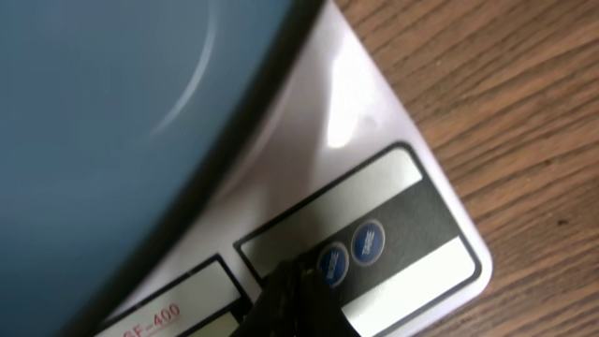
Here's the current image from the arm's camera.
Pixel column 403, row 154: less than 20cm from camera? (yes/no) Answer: yes
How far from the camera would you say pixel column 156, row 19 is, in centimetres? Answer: about 10.6cm
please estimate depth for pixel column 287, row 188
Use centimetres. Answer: about 10.1cm
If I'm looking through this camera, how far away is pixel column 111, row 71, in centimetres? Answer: about 10.7cm
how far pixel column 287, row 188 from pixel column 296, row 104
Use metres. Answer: about 0.028m
